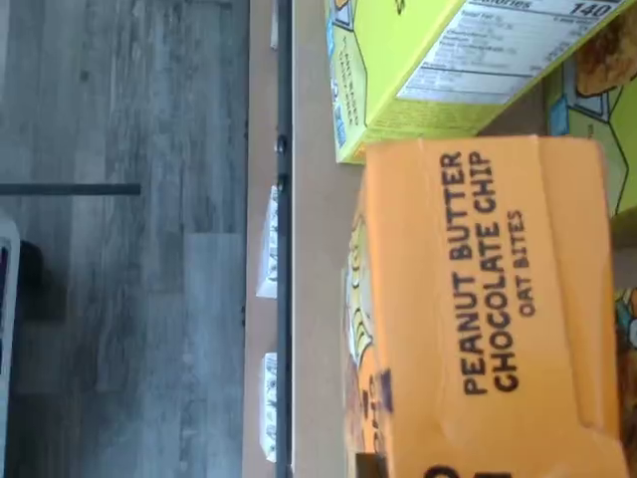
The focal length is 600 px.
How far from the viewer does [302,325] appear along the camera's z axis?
258 mm

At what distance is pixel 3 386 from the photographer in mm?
653

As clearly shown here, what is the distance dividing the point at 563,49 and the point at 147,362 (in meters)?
0.85

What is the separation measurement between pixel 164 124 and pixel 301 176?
0.80 m

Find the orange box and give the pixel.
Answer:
(488,298)

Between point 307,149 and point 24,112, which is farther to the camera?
point 24,112

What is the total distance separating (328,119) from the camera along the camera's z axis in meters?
0.28

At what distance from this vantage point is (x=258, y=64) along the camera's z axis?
0.97m

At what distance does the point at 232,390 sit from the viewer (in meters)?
0.93

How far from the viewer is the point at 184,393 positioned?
91.6 centimetres

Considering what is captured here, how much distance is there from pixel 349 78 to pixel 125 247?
78.5cm

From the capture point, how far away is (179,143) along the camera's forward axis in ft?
3.29

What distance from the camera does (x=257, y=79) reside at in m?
0.97

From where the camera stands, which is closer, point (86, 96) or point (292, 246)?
point (292, 246)

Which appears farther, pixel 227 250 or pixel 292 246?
pixel 227 250

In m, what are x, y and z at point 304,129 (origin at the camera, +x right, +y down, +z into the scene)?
(-0.011, -0.055, 0.277)

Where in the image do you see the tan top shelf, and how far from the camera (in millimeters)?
(318, 249), 266 millimeters

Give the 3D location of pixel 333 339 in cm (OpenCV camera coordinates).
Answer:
(0.3, 3.8, 25.9)

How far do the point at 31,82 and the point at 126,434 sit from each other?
590 millimetres
